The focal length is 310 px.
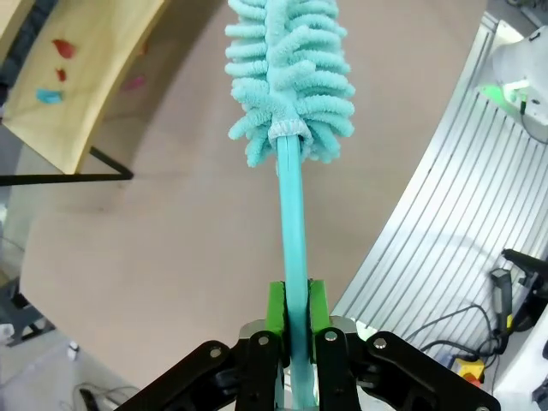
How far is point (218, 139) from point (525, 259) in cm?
57.0

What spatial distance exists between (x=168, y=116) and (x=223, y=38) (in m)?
0.157

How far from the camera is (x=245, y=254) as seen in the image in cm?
48.5

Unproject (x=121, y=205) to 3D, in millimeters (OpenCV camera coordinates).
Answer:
(-269, -10, 490)

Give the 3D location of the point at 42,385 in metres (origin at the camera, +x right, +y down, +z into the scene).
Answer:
(-1.825, 1.357, 1.623)

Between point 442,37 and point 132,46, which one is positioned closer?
point 132,46

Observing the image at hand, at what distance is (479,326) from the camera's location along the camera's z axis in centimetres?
61.2

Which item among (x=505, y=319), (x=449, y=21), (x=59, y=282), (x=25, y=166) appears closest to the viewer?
(x=449, y=21)

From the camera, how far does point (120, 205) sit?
19.28 inches

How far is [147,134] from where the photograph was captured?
47.4cm

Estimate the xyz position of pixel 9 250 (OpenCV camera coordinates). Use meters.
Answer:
(-1.820, 0.269, 1.537)

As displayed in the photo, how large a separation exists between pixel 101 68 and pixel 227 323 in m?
0.430

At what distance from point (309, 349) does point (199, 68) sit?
46.3cm

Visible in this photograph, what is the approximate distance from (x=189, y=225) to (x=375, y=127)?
0.330m

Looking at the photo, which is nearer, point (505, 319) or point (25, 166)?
point (505, 319)

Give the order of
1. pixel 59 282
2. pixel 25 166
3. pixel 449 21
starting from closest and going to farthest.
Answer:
pixel 449 21 → pixel 59 282 → pixel 25 166

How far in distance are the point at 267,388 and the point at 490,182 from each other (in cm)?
70.3

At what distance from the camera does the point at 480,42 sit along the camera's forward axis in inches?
21.55

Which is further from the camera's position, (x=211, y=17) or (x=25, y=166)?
(x=25, y=166)

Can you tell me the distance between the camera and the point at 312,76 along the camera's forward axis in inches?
4.70

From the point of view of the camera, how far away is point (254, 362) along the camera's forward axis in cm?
9.4

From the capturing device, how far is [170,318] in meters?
0.506

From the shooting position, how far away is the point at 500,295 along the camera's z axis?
0.569m
